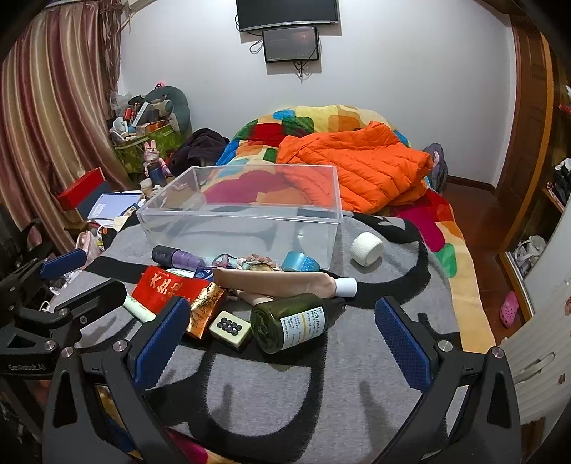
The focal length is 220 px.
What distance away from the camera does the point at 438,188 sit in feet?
4.809

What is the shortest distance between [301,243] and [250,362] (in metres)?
0.134

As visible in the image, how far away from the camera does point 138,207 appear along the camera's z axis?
31.04 inches

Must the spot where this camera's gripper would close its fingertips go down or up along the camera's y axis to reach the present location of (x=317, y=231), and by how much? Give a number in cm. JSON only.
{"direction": "up", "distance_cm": 4.2}

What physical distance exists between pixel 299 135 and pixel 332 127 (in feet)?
0.488

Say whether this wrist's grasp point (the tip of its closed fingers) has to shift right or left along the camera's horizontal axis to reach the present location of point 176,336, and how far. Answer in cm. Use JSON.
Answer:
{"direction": "left", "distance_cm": 5.0}

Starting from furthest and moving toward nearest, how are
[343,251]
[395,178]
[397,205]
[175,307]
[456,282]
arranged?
1. [397,205]
2. [395,178]
3. [456,282]
4. [343,251]
5. [175,307]

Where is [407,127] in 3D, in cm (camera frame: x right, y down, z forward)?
(104.5, -90.4, 143.6)

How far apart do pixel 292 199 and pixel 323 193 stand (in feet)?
0.177

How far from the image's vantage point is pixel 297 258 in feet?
0.742

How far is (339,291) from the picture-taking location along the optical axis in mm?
215

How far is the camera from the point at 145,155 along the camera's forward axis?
3.469 ft

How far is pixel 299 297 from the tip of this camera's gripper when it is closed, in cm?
5.2

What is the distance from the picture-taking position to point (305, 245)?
24.1 centimetres

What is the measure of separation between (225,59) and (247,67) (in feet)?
0.684

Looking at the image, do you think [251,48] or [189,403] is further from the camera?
[251,48]

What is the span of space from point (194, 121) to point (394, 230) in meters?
1.993

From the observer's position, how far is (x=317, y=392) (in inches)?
5.70

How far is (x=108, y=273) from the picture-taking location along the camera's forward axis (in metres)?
0.258

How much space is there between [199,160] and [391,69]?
1.529 meters

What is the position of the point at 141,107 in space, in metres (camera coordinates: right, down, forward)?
(-1.244, -1.151, 1.418)

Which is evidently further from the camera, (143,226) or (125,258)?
(125,258)

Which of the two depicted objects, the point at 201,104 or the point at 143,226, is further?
the point at 201,104

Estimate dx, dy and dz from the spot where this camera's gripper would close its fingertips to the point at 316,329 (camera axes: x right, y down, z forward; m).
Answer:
(0.027, 0.038, 0.036)

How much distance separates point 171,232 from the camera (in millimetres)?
264

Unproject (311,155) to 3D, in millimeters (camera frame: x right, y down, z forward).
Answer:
(87, -238, 608)

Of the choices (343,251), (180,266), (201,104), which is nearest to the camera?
(180,266)
